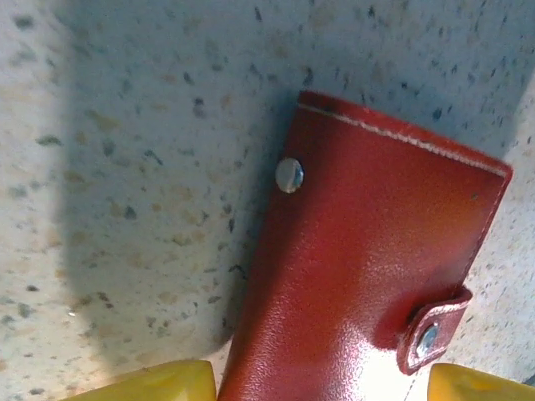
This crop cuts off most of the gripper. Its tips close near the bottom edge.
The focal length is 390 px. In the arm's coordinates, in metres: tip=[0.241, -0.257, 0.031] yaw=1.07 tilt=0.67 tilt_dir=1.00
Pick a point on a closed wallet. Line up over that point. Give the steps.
Closed wallet: at (365, 270)
Going straight down, the gripper lands at: (317, 379)
Error right in the image ≈ 0.012 m
Error up in the image ≈ 0.027 m
Image right, in the arm's axes = (cos(yaw), sin(yaw)) = (cos(1.07), sin(1.07)) = (0.480, 0.877)
Image up, in the arm's axes = (-sin(yaw), cos(yaw)) = (-0.877, 0.480)
Move = error right * image right + error up * image up = 0.012 * (0.480, 0.877) + 0.027 * (-0.877, 0.480) = (-0.018, 0.023) m
Goal = tip + move = (0.241, -0.257) + (-0.018, 0.023) = (0.223, -0.234) m
Distance to move = sqrt((-0.018)^2 + 0.023^2) = 0.029 m
Lined up already (within 0.02 m)? 0.029 >= 0.02, so no
